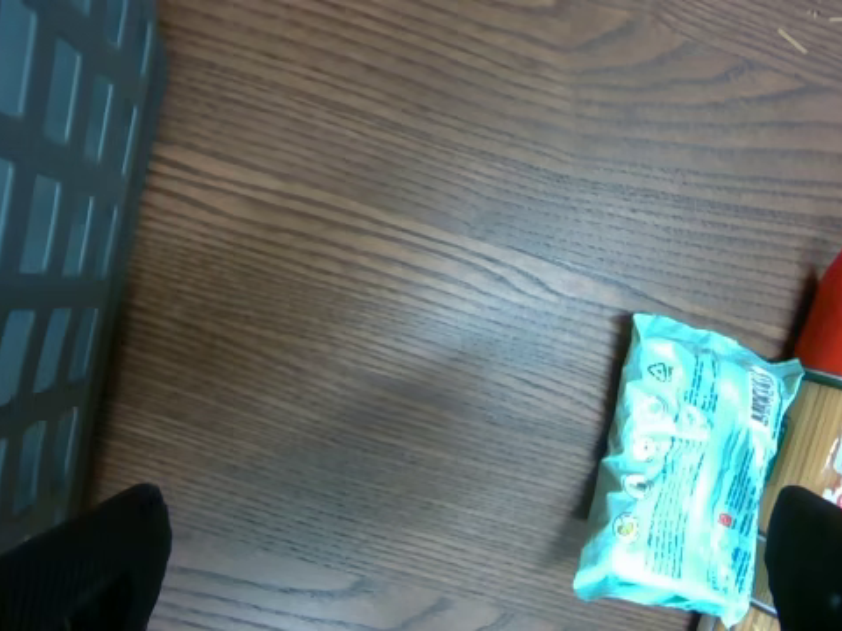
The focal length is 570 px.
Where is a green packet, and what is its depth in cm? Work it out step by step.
Pixel: (706, 397)
Edges: (608, 454), (762, 489)
Apparent size = sqrt((762 - 608)**2 + (489 - 454)**2) = 158 px
Physical size ~ 6.8 cm
Depth = focal length * physical size / apparent size = 570 * 6.8 / 158 = 24.5 cm
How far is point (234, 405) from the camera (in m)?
0.26
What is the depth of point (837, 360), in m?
0.26
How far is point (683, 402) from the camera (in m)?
0.25
